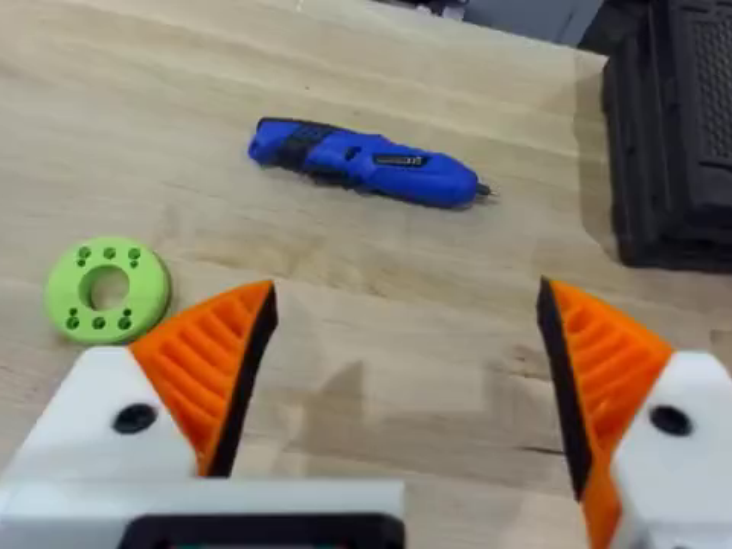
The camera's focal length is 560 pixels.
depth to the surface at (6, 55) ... 0.532 m
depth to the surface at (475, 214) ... 0.526 m
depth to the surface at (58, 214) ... 0.493 m
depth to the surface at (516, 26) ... 1.719 m
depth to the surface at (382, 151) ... 0.491 m
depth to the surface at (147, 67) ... 0.541 m
